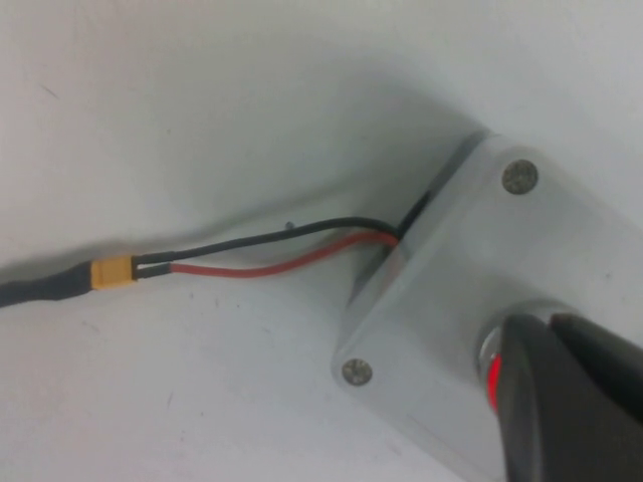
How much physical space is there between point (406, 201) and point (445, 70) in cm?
4.3

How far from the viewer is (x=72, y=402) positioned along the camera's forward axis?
0.789 ft

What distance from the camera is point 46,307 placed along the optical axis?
0.761ft

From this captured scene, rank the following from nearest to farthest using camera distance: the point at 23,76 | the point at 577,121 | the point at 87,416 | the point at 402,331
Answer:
the point at 402,331
the point at 577,121
the point at 23,76
the point at 87,416

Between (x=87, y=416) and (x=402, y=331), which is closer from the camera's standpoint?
(x=402, y=331)

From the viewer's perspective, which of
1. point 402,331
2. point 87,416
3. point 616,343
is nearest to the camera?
point 616,343

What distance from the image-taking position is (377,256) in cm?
20.8

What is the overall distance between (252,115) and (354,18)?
45 millimetres

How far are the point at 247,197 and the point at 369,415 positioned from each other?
91 millimetres

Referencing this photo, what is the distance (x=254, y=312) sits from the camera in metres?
0.22

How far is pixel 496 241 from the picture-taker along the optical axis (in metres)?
0.13

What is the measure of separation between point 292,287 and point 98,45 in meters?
0.10

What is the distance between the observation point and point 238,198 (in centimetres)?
21.1

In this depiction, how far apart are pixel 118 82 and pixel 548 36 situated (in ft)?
0.46

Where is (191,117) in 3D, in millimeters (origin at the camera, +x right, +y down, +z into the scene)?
(-41, -44, 207)

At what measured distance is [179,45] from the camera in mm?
202

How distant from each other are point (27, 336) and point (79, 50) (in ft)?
0.36

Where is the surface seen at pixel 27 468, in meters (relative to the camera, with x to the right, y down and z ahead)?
(-0.118, 0.091, 0.252)

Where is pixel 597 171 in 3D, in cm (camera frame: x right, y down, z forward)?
(8.9, -2.4, 19.1)

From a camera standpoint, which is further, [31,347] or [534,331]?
[31,347]

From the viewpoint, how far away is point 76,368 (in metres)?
0.24

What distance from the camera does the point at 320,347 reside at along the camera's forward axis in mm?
219
